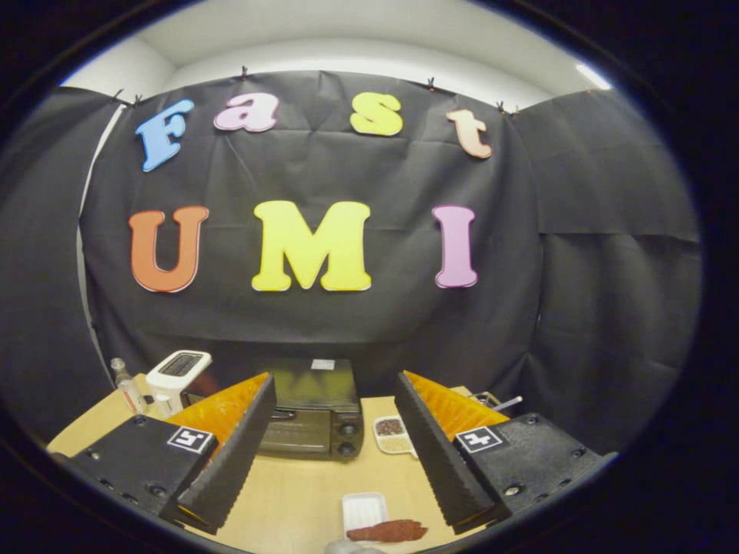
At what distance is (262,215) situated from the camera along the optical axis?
0.691 m

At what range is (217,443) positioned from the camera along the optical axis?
58 mm

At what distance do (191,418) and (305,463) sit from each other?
45.8cm

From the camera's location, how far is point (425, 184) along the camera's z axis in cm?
77.8

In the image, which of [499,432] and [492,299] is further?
[492,299]

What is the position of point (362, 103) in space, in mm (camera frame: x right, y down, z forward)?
(4, -744, 701)

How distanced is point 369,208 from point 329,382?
586 millimetres

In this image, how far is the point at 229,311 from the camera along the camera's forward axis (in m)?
0.665

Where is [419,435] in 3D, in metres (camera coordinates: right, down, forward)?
(0.027, 0.085, 0.092)

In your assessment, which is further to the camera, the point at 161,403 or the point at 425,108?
the point at 425,108

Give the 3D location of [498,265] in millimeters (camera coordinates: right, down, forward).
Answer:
(480, -48, 828)

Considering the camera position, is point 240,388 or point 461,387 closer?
point 240,388

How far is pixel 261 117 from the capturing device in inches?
24.59

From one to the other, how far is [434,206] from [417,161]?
199mm

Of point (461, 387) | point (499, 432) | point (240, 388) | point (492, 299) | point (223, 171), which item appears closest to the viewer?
point (499, 432)

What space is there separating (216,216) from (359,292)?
1.741 feet

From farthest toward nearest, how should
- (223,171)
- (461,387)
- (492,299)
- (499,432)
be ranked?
(492,299)
(461,387)
(223,171)
(499,432)

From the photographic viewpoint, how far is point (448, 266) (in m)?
0.783

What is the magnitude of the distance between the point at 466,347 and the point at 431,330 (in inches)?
6.97

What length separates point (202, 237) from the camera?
2.089 feet

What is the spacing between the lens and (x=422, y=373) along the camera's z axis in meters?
0.796

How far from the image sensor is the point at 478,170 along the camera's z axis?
0.805 meters

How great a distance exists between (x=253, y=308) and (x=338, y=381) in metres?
0.386
